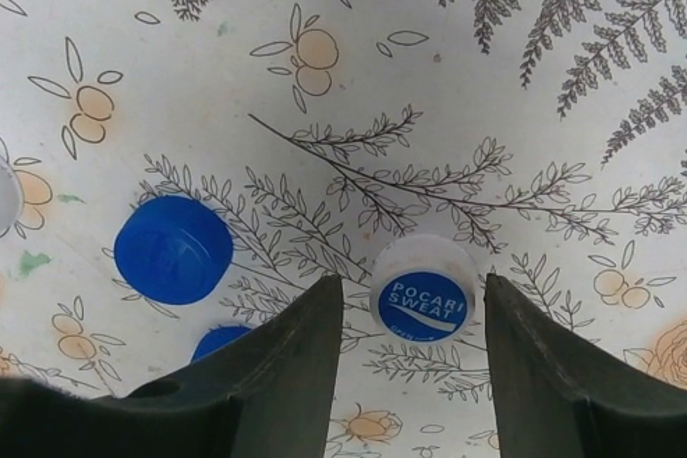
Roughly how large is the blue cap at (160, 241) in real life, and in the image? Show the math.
Physical span ~ 2.9 cm
Edge pixels: (127, 220), (219, 281)
Span in pixels = sqrt((219 - 127)**2 + (281 - 220)**2) = 110 px
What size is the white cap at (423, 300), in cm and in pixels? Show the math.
Physical span ~ 3.1 cm
Edge pixels: (423, 235), (423, 343)
Span in pixels = 343 - 235 = 108 px
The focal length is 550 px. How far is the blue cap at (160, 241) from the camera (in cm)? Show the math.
Distance from the camera = focal length * physical span / span in pixels = 550 * 2.9 / 110 = 14.5 cm
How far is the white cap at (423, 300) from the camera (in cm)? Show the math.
Distance from the camera = focal length * physical span / span in pixels = 550 * 3.1 / 108 = 15.8 cm
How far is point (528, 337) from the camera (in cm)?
9.9
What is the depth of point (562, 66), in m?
0.132
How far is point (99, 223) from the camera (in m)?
0.159
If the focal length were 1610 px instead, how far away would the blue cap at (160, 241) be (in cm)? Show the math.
Distance from the camera = focal length * physical span / span in pixels = 1610 * 2.9 / 110 = 42.4 cm
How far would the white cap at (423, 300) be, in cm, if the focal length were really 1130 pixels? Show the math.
Distance from the camera = focal length * physical span / span in pixels = 1130 * 3.1 / 108 = 32.4 cm
